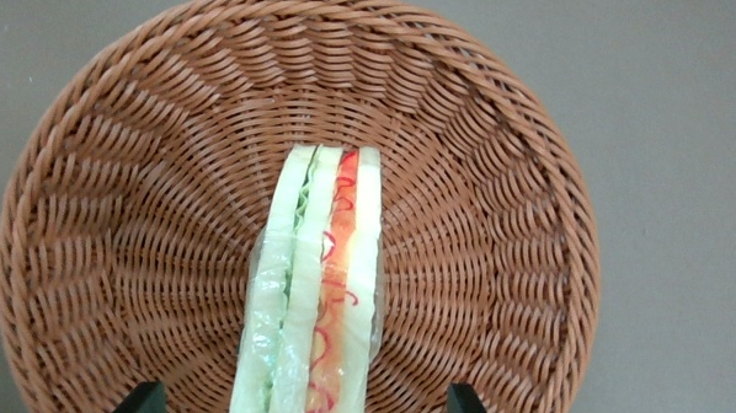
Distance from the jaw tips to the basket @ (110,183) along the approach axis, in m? 0.101
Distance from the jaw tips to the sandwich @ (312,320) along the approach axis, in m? 0.024
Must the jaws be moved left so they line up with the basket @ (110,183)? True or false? true
